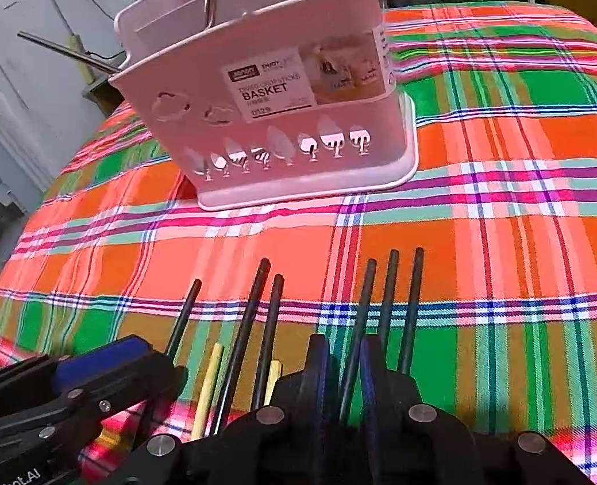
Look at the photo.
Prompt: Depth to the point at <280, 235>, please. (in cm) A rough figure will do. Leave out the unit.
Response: 19

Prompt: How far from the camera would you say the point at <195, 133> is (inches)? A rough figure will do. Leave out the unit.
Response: 7

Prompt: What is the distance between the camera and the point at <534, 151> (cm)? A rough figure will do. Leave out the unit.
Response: 16

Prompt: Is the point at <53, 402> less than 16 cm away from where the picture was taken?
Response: yes

